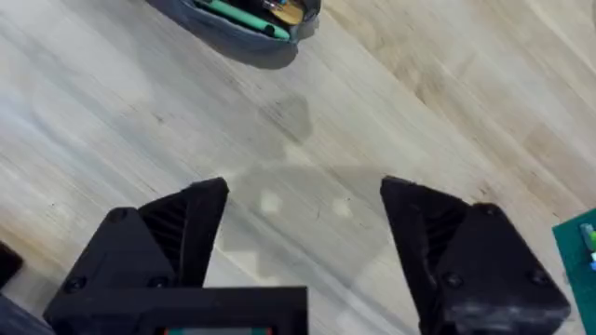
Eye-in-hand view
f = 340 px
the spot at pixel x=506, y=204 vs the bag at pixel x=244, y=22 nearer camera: the bag at pixel x=244, y=22
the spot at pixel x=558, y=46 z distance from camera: 42 cm
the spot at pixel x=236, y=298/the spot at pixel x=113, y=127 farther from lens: the spot at pixel x=113, y=127
